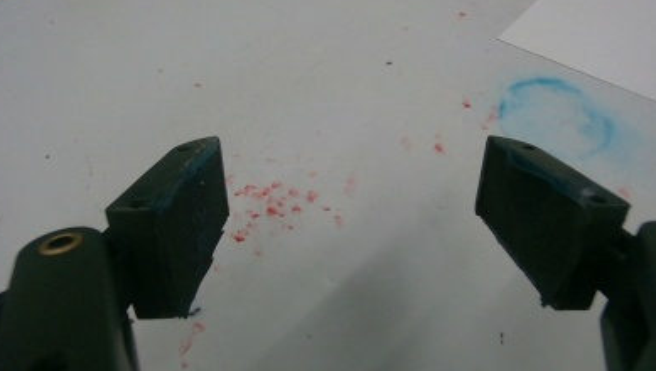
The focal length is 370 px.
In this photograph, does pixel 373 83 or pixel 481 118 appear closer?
pixel 481 118

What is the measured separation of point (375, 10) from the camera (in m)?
0.22

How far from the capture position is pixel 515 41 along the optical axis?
18.8cm

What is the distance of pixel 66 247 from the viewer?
6.9cm

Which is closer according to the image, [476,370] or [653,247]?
[653,247]

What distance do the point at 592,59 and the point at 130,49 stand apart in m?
0.26

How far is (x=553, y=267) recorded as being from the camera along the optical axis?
79 mm

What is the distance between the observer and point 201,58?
8.56 inches

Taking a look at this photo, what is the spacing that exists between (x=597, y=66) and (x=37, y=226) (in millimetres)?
272

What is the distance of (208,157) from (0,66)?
0.25 m

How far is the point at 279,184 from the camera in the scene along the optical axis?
160mm

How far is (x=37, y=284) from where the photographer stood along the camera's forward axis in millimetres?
61

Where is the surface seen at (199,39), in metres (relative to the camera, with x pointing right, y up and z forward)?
(-0.080, 0.091, 0.228)

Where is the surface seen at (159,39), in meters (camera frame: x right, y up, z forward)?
(-0.109, 0.094, 0.235)

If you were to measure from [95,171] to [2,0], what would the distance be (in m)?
0.24

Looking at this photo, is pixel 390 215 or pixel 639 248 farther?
pixel 390 215

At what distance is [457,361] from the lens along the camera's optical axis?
115 millimetres
